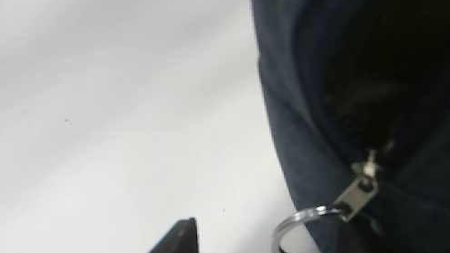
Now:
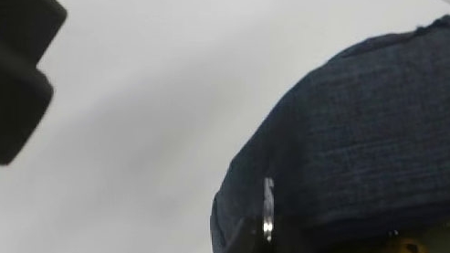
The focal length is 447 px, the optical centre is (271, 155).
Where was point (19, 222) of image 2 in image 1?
[26, 168]
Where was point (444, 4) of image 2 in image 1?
out of view
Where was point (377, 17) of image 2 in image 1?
out of view
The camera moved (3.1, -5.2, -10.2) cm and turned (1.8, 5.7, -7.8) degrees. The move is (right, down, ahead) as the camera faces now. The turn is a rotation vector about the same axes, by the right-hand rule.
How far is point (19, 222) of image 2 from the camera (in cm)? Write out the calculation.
Same point in image 1: (26, 168)
Lens distortion: small
Without the rotation = (26, 168) rotated by (-1.8, -5.7, 7.8) degrees = (-36, 145)
Parallax in y = 145 − 222 = -77 px
Pixels from centre = 145 − 155 = -10 px
Depth = (focal length × move down − pixels from centre × move ahead) / parallax = (447 × (-5.2) − (-10) × (-10.2)) / (-77) = (-2324.4 − 102) / (-77) = -2426.4 / (-77) = 31.5 cm
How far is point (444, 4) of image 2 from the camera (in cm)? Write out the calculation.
Same point in image 1: out of view, so can't triangulate
Depth by eye ≈ 53.7 cm
